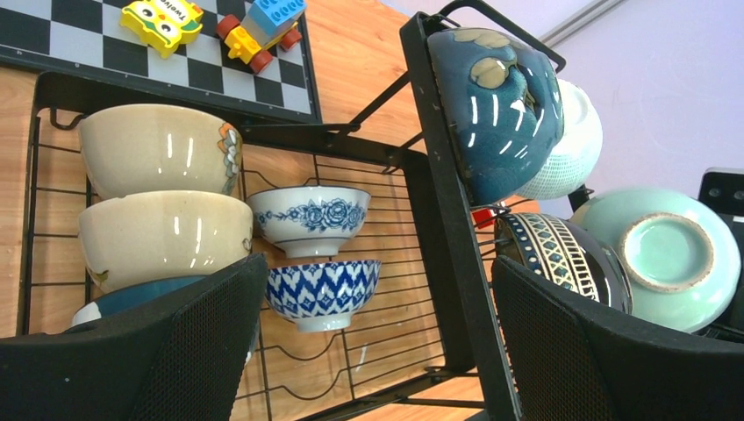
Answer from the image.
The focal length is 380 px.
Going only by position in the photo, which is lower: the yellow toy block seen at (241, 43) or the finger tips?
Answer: the finger tips
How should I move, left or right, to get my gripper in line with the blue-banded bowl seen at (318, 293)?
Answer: left
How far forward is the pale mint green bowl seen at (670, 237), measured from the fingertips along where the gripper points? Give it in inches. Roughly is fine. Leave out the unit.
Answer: 3
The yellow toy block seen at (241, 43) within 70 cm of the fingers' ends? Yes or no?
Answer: yes
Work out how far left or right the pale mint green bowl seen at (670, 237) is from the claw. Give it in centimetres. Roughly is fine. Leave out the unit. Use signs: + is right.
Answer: +20
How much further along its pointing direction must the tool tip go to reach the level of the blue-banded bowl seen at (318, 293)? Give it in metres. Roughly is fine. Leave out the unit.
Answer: 0.06
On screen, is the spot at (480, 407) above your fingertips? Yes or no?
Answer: no
